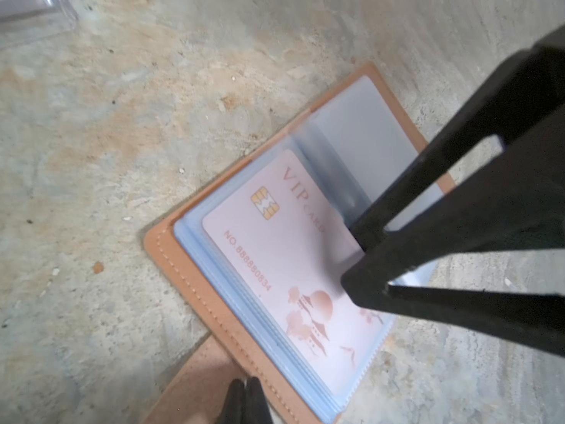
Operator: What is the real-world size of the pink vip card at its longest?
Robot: Around 9.0 cm
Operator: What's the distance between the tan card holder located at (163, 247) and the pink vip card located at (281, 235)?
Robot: Around 4.7 cm
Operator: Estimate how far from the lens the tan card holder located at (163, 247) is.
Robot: Around 9.2 cm
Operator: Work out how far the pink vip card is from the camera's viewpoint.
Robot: Around 10.7 cm
